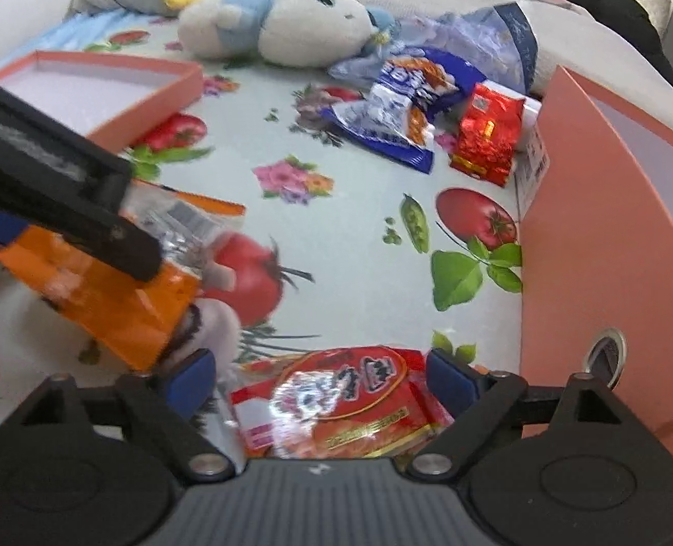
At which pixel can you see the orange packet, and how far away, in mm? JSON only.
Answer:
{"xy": [109, 299], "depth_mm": 139}

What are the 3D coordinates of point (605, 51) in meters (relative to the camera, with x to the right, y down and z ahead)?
(0.555, -0.445, 0.534)

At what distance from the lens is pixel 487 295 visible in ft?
0.719

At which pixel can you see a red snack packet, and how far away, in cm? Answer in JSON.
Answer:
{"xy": [346, 398], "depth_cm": 14.9}

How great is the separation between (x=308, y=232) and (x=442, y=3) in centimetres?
57.5

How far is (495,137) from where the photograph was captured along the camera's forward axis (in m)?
0.308

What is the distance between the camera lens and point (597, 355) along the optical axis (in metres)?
0.114

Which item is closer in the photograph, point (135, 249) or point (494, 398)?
point (494, 398)

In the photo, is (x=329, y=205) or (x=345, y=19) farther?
(x=345, y=19)

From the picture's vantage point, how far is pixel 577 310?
0.471 ft

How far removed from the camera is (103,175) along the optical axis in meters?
0.081

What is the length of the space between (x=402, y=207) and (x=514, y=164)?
152 millimetres

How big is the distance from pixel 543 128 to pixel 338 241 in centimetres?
19.4

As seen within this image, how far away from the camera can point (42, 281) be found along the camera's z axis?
0.130m

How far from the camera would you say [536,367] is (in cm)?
16.5

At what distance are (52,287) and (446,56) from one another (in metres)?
0.391

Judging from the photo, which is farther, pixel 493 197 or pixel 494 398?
pixel 493 197

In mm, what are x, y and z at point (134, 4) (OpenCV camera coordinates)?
(-390, -523, 530)

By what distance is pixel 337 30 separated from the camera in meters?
0.345

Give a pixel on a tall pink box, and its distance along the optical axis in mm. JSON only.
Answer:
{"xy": [598, 253], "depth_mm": 137}
